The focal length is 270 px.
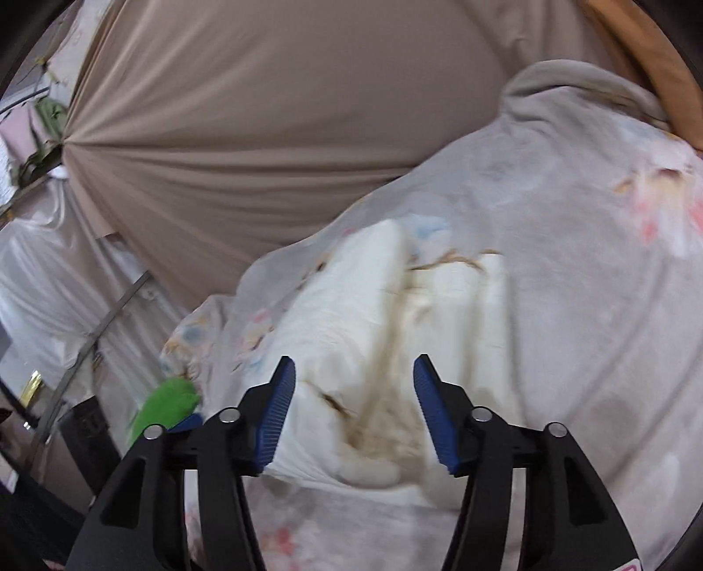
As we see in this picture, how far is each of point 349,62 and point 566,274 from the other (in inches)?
20.39

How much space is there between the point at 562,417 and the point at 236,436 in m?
0.235

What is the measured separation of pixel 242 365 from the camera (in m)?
0.635

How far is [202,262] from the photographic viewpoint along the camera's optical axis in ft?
2.667

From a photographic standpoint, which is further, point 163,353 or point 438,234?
point 163,353

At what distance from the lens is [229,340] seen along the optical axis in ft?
2.515

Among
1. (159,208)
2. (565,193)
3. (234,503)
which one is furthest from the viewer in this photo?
(159,208)

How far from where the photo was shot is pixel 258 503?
281 millimetres

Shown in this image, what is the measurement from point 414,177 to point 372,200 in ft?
0.379

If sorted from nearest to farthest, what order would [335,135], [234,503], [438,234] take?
[234,503], [438,234], [335,135]

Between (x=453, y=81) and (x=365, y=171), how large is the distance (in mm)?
305

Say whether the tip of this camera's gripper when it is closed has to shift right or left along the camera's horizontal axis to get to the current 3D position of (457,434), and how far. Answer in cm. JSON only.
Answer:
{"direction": "right", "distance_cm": 3.0}

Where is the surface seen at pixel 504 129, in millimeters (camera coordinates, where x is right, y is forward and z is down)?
(306, 403, -322)

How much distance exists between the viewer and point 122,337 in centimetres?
75.3

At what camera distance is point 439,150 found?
0.537 meters

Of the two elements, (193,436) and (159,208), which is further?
(159,208)

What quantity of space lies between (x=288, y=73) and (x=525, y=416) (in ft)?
2.127

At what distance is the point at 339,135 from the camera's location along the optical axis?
51.8cm

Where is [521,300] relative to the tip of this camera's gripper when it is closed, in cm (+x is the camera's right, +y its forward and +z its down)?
(18.6, 12.5, -2.6)

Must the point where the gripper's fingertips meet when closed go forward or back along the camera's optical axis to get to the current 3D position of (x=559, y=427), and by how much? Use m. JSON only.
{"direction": "back", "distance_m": 0.072}

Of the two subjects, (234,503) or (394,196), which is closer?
(234,503)

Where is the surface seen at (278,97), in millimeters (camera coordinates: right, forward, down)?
(-149, 441, -401)

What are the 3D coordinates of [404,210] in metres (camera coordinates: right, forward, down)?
(0.106, 0.510, -0.158)

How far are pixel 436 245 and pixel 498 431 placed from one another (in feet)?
1.162

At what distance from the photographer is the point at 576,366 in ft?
0.558

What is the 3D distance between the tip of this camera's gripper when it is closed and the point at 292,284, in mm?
549

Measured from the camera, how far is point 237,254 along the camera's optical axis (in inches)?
31.59
